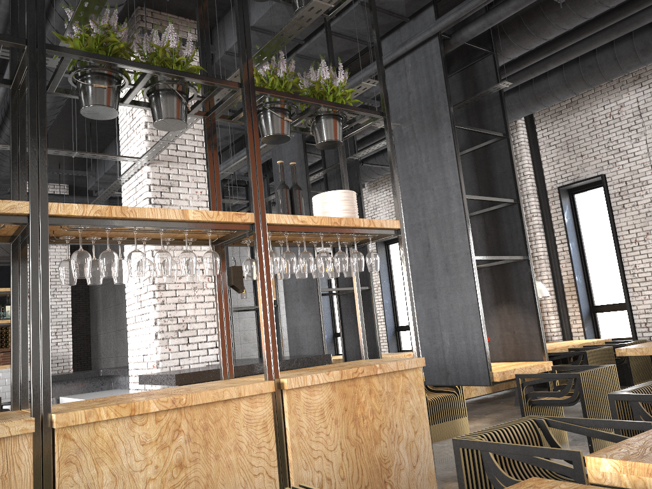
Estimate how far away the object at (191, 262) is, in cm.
357.9
